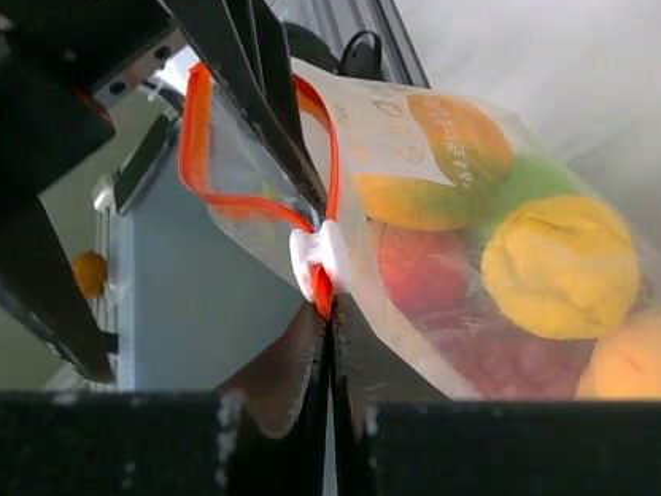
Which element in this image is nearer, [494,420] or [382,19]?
[494,420]

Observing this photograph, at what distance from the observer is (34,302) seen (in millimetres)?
188

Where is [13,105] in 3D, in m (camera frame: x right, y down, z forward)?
(-0.103, -0.046, 0.200)

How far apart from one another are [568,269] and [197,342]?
1.628 ft

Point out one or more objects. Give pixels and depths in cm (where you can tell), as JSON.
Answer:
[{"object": "white slider", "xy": [315, 258], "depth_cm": 15.6}, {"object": "green apple", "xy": [536, 178]}, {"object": "zipper", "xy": [196, 143], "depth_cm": 19.5}]

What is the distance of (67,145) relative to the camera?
223 millimetres

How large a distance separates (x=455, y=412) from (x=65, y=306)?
19.3 cm

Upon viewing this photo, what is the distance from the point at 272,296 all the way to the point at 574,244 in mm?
373

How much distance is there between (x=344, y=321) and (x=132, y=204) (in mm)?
873

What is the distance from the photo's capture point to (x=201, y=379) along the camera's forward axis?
2.144 ft

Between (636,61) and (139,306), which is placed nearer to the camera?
(636,61)

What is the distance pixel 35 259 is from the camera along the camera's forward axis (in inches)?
8.01

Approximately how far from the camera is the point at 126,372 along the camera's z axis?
0.802 meters

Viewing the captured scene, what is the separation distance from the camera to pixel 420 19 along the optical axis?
53.4 centimetres

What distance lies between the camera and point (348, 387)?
8.6cm

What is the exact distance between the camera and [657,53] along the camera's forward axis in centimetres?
35.9

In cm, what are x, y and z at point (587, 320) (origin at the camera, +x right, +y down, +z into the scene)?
(10.7, 3.0, 25.9)
